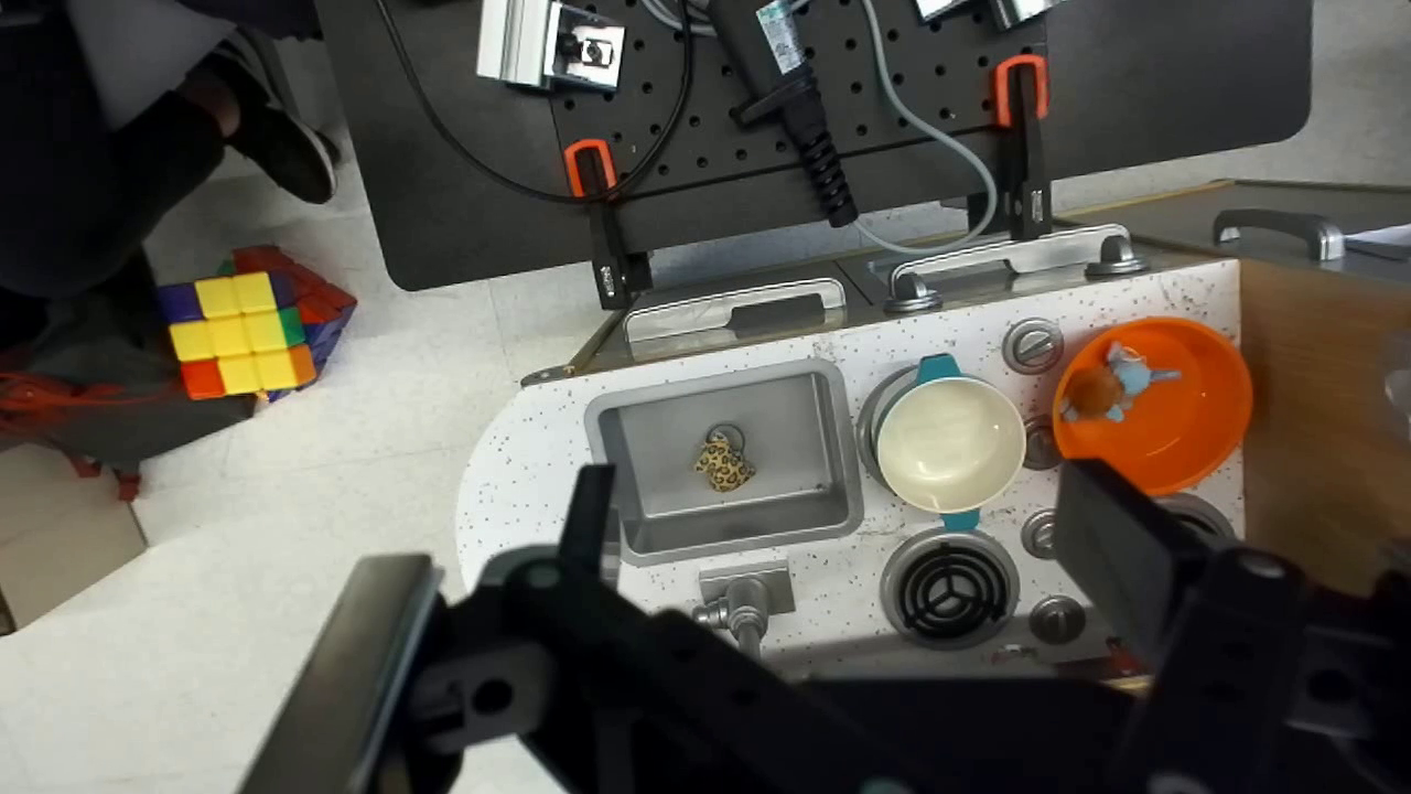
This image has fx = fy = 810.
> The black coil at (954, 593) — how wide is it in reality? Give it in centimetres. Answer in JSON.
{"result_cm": 10.7}
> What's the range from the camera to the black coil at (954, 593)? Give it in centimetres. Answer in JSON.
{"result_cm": 79.8}
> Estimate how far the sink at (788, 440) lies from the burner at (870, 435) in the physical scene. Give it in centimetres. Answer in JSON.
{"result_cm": 12.1}
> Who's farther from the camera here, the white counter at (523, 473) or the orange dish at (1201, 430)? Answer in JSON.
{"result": "white counter"}
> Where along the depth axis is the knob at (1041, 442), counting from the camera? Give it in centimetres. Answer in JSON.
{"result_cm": 74.8}
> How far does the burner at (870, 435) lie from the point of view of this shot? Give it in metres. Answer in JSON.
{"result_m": 0.769}
